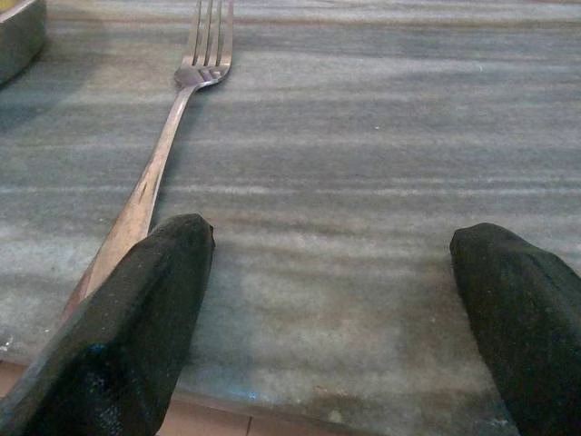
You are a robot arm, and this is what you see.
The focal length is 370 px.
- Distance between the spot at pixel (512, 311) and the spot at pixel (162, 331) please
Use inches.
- 2.7 in.
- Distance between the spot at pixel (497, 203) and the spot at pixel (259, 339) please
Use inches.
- 3.2 in.
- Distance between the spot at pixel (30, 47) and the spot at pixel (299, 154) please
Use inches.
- 5.1 in.
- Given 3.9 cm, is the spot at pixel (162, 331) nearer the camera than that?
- No.
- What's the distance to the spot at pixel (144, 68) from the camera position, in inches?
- 6.4 in.
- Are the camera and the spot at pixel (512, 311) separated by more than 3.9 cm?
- Yes.
